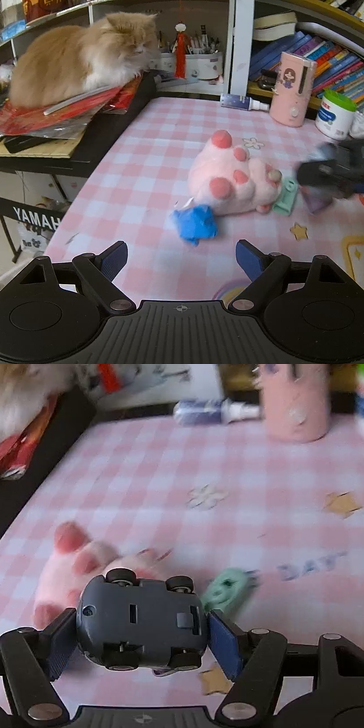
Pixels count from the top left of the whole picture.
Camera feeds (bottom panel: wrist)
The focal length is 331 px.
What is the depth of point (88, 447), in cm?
49.1
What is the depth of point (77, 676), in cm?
24.1
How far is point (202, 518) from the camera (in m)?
0.32
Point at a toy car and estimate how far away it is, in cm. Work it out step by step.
Pixel: (142, 620)
Edge pixels: (76, 618), (207, 621)
Span in pixels = sqrt((207 - 76)^2 + (621 - 618)^2) = 131 px
True span ≈ 5.1 cm
Depth = focal length * true span / span in pixels = 331 * 5.1 / 131 = 12.9 cm
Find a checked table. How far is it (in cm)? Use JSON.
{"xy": [286, 474], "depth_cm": 32.4}
